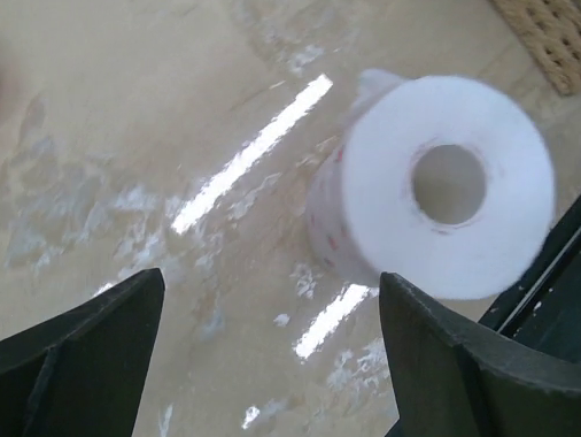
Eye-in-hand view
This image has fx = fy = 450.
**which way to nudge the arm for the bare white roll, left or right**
right

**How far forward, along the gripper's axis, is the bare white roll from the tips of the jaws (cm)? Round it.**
7 cm

